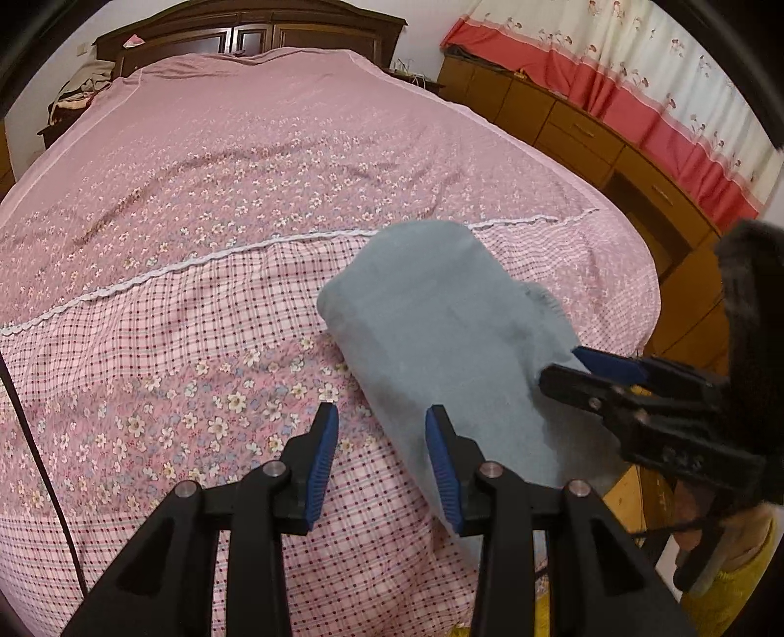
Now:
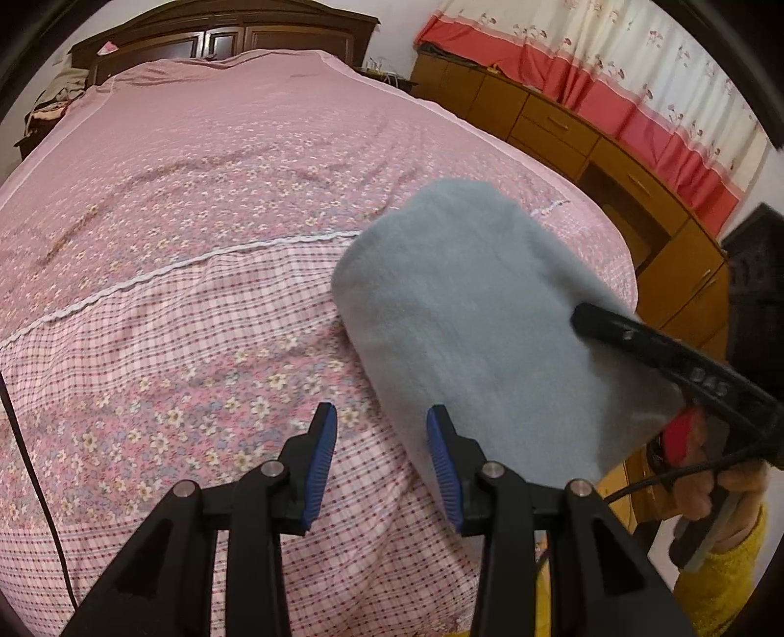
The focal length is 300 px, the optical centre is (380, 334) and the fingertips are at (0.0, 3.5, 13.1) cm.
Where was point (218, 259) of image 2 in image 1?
[280, 247]
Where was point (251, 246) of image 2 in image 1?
[312, 236]
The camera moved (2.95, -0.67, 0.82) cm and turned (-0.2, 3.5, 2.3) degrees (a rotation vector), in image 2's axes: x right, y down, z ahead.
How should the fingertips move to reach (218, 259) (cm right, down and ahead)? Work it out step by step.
Same point in image 1: (280, 247)
Lens distortion: too large to triangulate
Depth ~ 19.0 cm
Right of the camera ~ -11.7 cm
Down from the camera ~ -5.4 cm
From the fingertips = (right, down, depth) - fingertips = (-11.7, -5.4, 19.0) - (0.0, 3.5, 13.1) = (-11.7, -8.9, 5.9) cm
Between the fingers? no
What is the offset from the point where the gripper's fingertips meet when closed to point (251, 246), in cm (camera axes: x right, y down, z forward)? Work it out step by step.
Same point in image 1: (312, 236)
Lens distortion: too large to triangulate
Depth ~ 20.6 cm
Right of the camera ~ -9.8 cm
Down from the camera ~ -6.7 cm
From the fingertips = (right, down, depth) - fingertips = (-9.8, -6.7, 20.6) - (0.0, 3.5, 13.1) = (-9.8, -10.2, 7.5) cm
Between the fingers? no
